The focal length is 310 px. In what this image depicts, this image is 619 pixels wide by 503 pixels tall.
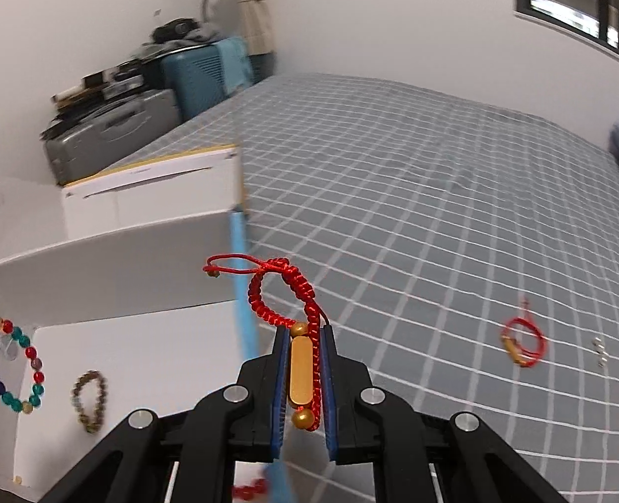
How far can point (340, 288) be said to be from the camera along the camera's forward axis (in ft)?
1.137

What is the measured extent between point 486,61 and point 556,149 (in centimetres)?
38.9

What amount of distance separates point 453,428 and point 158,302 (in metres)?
0.319

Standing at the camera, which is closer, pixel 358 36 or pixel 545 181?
pixel 545 181

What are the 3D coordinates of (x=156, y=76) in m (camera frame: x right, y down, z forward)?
(-0.538, -0.623, 0.852)

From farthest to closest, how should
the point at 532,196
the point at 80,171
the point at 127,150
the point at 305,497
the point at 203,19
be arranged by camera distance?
the point at 203,19, the point at 127,150, the point at 80,171, the point at 532,196, the point at 305,497

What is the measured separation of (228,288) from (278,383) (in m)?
0.245

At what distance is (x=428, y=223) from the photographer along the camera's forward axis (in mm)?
452

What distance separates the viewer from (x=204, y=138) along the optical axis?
76.3 centimetres

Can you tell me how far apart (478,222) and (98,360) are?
0.577m

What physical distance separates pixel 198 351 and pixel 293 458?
5.57 inches

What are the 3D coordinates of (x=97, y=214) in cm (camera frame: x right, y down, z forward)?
(-36.0, -6.6, 42.7)

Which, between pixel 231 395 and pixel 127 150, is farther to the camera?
pixel 127 150

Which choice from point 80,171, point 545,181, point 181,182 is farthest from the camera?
point 80,171

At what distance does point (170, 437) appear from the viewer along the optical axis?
6.2cm

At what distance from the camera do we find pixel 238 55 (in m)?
1.000

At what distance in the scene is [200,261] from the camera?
0.924 ft

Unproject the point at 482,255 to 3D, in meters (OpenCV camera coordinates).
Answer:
(0.249, 0.005, 0.392)

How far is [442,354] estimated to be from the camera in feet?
0.898

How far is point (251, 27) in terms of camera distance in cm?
95.5

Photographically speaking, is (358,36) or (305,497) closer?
(305,497)

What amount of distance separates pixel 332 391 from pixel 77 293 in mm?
326

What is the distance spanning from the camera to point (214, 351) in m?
0.283
